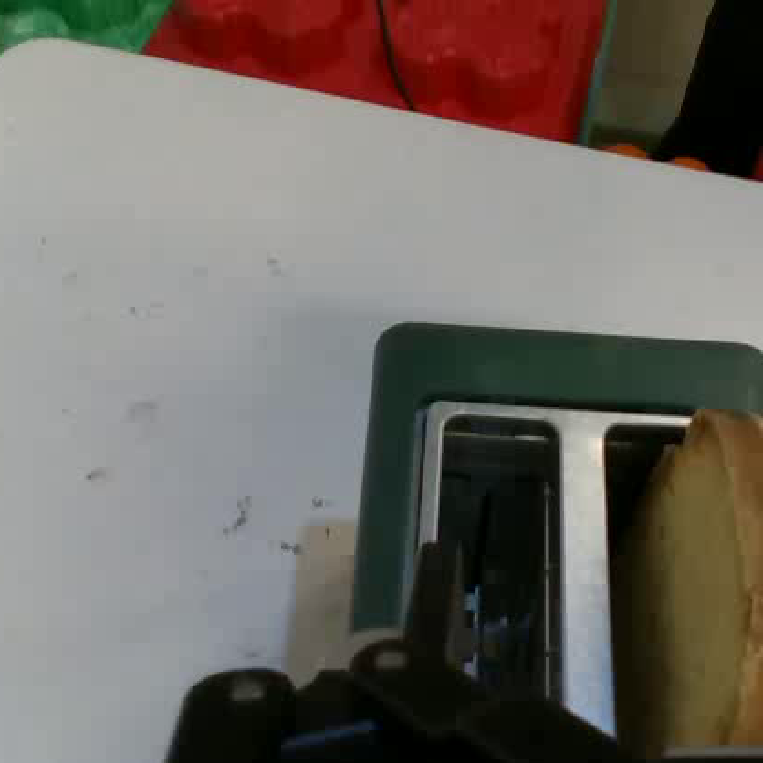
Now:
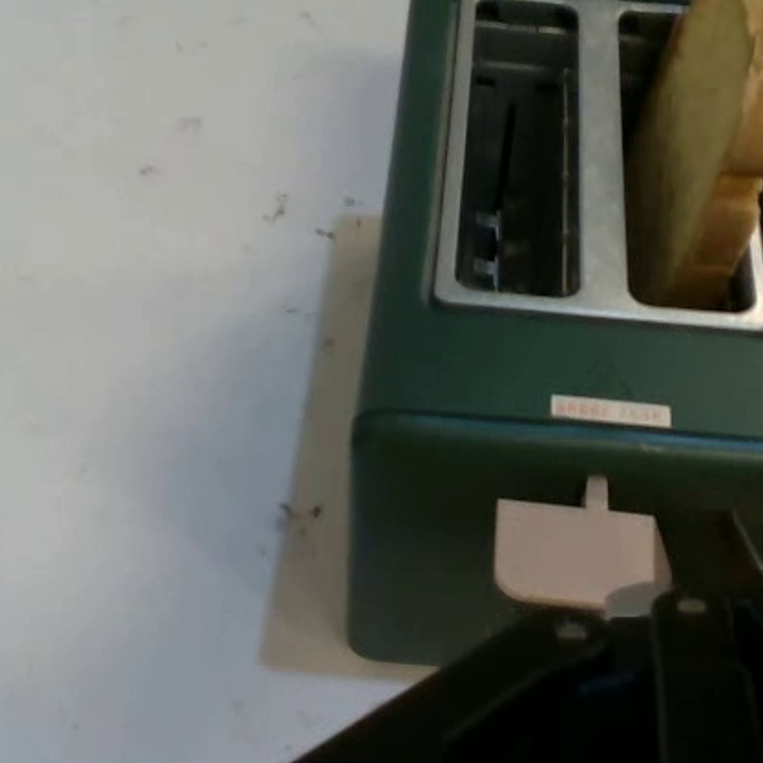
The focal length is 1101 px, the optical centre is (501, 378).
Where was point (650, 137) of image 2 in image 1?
[642, 562]
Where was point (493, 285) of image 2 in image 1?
[470, 690]
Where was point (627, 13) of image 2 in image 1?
[613, 427]
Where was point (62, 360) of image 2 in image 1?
[0, 735]
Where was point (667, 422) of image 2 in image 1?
out of view
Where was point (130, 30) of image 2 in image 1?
[84, 291]
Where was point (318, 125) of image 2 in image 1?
[286, 403]
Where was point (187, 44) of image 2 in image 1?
[145, 307]
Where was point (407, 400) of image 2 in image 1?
out of view
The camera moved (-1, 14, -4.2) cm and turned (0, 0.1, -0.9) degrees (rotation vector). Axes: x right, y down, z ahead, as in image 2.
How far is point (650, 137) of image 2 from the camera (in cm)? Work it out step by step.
Same point in image 1: (642, 562)
Lens distortion: small
Corrected for the turn = (642, 562) rotated by (0, -0.1, 0.9) degrees = (637, 564)
Disparity in y = 564 - 137 = 427 px
Pixels from centre = 564 - 378 = 186 px
Depth = (focal length * move down - pixels from centre * move ahead) / disparity = (1101 * 14 - 186 * (-4.2)) / 427 = (15414 - (-781.2)) / 427 = 16195.2 / 427 = 37.9 cm
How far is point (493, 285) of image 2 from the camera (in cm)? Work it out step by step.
Same point in image 1: (470, 690)
Lens distortion: small
Corrected for the turn = (470, 690) rotated by (0, -0.1, 0.9) degrees = (463, 689)
Disparity in y = 689 - 285 = 404 px
Pixels from centre = 689 - 378 = 311 px
Depth = (focal length * move down - pixels from centre * move ahead) / disparity = (1101 * 14 - 311 * (-4.2)) / 404 = (15414 - (-1306.2)) / 404 = 16720.2 / 404 = 41.4 cm
